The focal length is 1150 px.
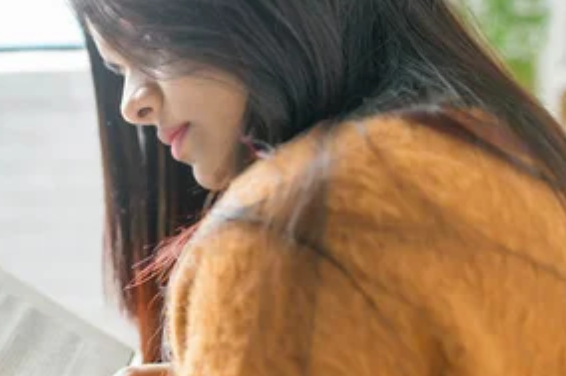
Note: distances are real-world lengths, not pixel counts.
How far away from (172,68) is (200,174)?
0.11 metres

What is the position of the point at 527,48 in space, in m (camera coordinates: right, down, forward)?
(0.41, -0.24, 2.01)

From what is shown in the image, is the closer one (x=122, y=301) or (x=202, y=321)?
(x=202, y=321)

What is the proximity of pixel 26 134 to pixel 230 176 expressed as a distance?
1535 mm

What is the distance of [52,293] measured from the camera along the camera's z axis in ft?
8.05

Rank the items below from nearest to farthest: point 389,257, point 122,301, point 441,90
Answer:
1. point 389,257
2. point 441,90
3. point 122,301

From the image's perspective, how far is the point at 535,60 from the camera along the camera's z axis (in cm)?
204

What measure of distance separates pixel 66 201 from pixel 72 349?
128cm

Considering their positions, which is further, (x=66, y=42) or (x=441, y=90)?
(x=66, y=42)

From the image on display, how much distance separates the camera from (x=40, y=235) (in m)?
2.43

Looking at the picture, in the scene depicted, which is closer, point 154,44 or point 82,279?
point 154,44

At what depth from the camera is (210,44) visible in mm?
822

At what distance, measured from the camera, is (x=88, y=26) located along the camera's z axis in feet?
3.07

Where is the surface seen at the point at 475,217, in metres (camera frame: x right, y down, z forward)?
(0.11, 0.02, 0.66)

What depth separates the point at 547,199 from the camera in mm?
711

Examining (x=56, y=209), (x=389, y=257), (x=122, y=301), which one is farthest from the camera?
(x=56, y=209)

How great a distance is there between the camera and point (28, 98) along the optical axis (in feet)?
7.74

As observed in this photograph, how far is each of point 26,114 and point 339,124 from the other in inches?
68.8

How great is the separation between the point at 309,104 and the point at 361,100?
4 cm

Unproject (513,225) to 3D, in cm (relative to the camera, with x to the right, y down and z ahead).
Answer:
(13, 2, 68)

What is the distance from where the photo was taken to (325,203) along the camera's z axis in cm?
65

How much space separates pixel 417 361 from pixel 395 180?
0.10 metres

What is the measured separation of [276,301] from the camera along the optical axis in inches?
25.4
